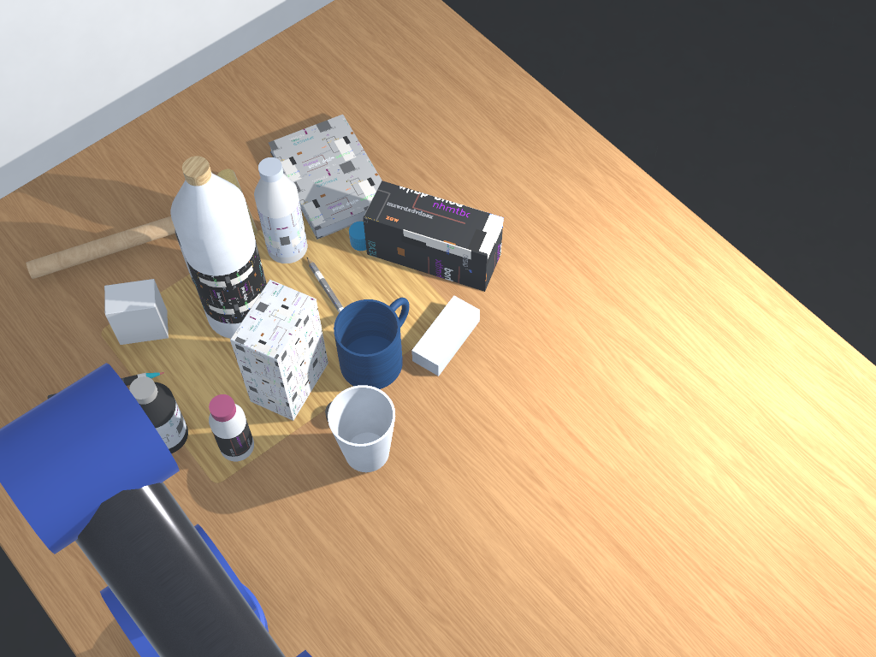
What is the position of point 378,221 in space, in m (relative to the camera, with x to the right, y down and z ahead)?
(-0.078, -0.140, 1.509)

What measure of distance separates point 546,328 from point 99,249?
0.619m

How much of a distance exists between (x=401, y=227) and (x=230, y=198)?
0.870 ft

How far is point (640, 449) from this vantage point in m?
1.439

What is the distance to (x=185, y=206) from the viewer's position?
1.307m

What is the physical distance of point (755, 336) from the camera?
1519 millimetres

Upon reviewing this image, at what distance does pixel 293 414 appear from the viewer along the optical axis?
145.3cm

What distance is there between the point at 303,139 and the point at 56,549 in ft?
2.893

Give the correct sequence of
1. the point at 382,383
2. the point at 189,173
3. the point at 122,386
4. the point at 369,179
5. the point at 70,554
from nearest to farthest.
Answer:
the point at 122,386
the point at 189,173
the point at 70,554
the point at 382,383
the point at 369,179

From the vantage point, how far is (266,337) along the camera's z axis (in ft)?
4.385

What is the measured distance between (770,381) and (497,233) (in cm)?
40.3

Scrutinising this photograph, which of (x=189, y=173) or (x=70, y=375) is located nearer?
(x=189, y=173)

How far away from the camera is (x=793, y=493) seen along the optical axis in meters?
1.408

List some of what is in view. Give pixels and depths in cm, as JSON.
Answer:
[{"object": "cap", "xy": [358, 236], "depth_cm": 157.1}]

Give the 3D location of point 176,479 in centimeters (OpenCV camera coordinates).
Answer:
(-32.4, 18.7, 142.4)

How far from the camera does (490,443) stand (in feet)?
4.740

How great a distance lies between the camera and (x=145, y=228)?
158.3 cm

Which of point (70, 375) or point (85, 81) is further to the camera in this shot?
point (85, 81)
